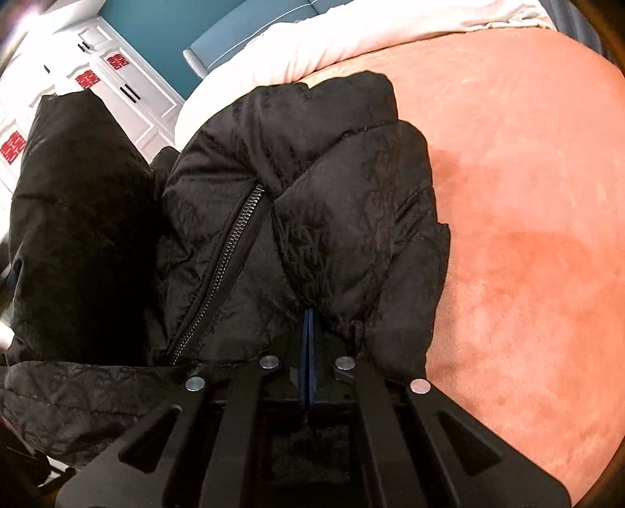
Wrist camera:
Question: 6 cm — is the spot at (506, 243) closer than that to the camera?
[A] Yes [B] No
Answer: [B]

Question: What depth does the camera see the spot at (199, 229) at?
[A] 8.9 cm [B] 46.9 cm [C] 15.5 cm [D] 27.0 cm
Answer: [C]

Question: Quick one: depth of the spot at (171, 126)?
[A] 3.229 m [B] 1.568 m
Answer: [B]

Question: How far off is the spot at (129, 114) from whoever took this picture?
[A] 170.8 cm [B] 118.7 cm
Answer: [B]

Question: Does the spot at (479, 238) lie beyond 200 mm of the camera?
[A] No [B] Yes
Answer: [A]

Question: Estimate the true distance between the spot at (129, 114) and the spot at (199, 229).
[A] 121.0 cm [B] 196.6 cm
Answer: [B]

